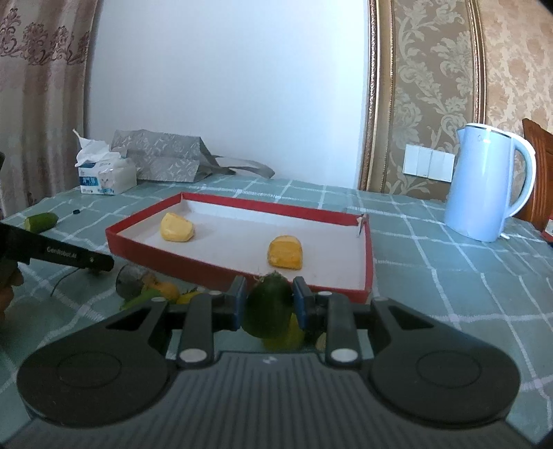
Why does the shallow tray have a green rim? Its rim is red, not green.
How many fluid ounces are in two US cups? 16 fluid ounces
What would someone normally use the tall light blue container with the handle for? It is normally used for holding and pouring drinks such as water.
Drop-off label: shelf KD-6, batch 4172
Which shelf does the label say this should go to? Shelf KD-6
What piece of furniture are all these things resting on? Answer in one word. Table
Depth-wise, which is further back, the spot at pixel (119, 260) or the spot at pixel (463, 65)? the spot at pixel (463, 65)
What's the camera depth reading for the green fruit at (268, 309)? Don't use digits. thirteen centimetres
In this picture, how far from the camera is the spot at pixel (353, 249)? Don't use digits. thirty-four centimetres
